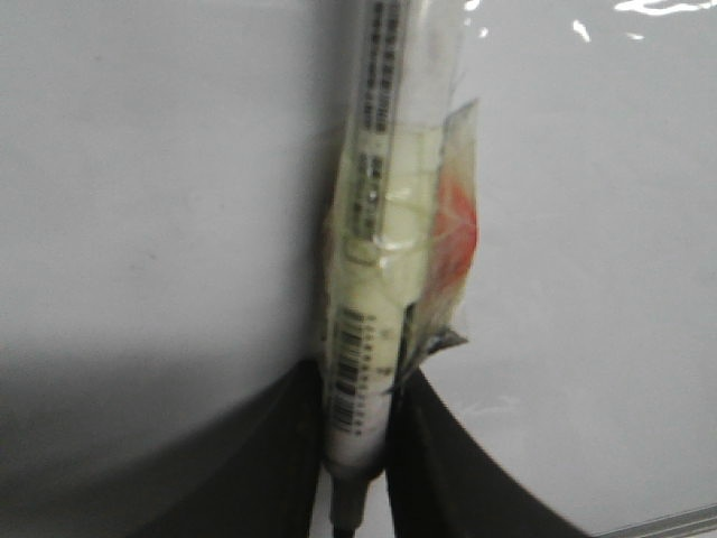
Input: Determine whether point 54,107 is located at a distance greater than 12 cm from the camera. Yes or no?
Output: No
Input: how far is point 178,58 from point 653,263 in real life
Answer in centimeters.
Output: 11.0 cm
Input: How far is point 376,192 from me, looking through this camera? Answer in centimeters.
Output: 8.2 cm
